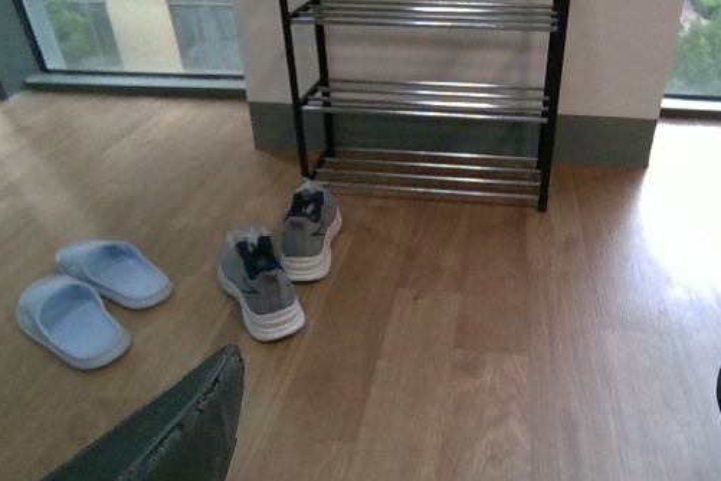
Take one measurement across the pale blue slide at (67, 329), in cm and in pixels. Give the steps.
Actual span ≈ 10.4 cm
Endpoints: (52, 352), (94, 292)
Apparent span = sqrt((94 - 52)^2 + (352 - 292)^2) = 73 px
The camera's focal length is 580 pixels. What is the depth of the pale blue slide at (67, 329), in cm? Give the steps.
Distance = focal length * actual span / apparent span = 580 * 10.4 / 73 = 82.6 cm
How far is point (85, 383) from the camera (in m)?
0.76
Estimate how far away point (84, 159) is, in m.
1.26
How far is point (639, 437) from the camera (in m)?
0.70
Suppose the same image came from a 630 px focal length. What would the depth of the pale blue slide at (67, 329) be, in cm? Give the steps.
Distance = focal length * actual span / apparent span = 630 * 10.4 / 73 = 89.8 cm
